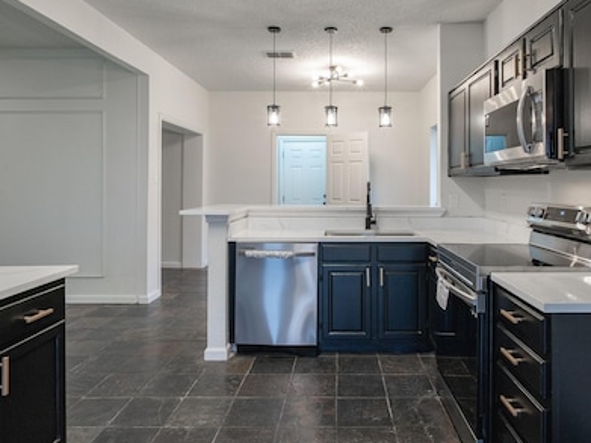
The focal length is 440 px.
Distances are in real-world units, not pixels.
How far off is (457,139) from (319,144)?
3743 mm

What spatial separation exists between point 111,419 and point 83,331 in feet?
5.68

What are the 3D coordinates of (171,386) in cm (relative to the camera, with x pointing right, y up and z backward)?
(-77, -103, -302)

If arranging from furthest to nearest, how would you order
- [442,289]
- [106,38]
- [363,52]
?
[363,52], [106,38], [442,289]

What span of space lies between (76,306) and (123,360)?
5.94ft

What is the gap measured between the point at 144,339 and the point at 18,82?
3.09 meters

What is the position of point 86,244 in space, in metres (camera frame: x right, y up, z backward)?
(-2.18, -0.22, -4.98)

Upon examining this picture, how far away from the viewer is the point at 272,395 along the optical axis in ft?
9.26

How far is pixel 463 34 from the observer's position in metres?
3.76

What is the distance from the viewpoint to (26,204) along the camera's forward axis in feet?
16.3

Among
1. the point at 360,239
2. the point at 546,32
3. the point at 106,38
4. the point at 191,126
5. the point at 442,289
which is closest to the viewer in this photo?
the point at 546,32

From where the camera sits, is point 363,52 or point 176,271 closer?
point 363,52

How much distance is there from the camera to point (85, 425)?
102 inches

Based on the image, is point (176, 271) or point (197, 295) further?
point (176, 271)

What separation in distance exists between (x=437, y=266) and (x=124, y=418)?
1968mm

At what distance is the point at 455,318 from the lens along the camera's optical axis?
2239mm

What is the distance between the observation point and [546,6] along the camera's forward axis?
252 centimetres

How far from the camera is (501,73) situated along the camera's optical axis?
246 centimetres

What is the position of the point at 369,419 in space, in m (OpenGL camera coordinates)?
(0.41, -1.06, -2.47)

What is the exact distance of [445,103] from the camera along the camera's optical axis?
12.2 feet

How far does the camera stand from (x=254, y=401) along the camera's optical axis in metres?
2.76

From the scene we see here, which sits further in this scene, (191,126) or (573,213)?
(191,126)

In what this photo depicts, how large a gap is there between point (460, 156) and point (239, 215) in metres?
1.82
